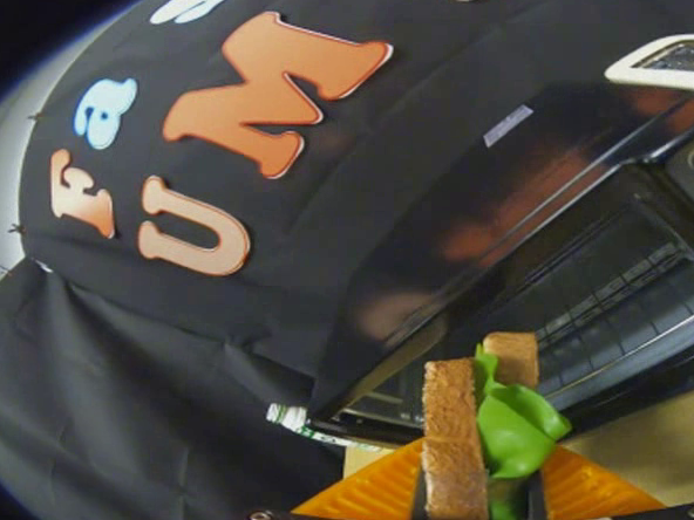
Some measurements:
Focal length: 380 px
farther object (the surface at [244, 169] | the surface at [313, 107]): surface at [244, 169]
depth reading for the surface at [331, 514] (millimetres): 78
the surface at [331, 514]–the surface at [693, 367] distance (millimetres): 223
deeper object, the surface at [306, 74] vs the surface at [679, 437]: surface at [306, 74]
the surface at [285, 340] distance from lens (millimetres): 1031
